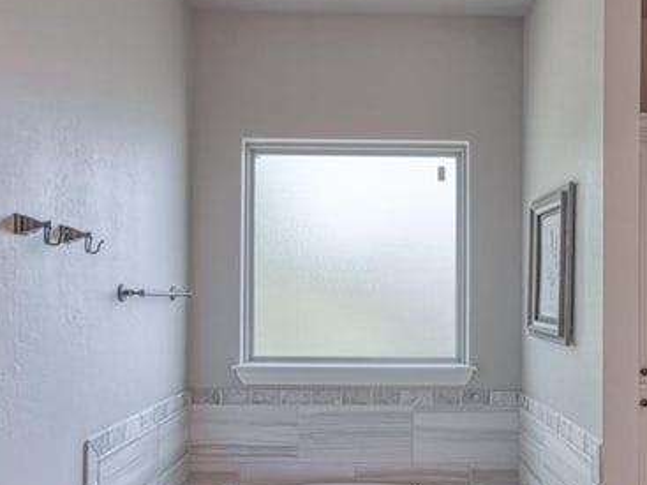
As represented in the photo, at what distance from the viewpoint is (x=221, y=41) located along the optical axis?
3.23m

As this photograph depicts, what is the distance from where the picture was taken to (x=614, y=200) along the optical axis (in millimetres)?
2052

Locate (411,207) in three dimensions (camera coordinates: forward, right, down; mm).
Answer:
(3210, 426, -166)

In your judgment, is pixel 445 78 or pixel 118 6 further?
pixel 445 78

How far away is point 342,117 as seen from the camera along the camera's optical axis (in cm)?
316

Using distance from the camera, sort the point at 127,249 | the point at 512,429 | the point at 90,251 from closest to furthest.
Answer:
the point at 90,251 → the point at 127,249 → the point at 512,429

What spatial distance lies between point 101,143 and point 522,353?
6.47 ft

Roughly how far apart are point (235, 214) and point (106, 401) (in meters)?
1.23

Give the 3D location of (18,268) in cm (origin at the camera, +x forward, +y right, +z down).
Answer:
(165, -72, 7)

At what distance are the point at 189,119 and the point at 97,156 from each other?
1049mm

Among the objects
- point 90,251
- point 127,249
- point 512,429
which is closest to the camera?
point 90,251

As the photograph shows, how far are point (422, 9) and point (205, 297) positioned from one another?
165 cm

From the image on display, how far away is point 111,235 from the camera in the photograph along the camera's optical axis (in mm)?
2257

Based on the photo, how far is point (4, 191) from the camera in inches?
63.2

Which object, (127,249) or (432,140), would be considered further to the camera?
(432,140)

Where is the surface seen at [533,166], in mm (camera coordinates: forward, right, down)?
(2904, 921, -331)

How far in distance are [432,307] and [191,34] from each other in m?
1.68

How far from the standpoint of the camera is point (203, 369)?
3.12 metres

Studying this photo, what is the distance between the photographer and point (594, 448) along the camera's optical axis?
2030 millimetres

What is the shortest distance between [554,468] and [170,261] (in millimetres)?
1757

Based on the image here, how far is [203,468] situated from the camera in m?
3.07

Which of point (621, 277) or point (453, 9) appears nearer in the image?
point (621, 277)

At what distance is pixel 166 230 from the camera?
2.83 metres
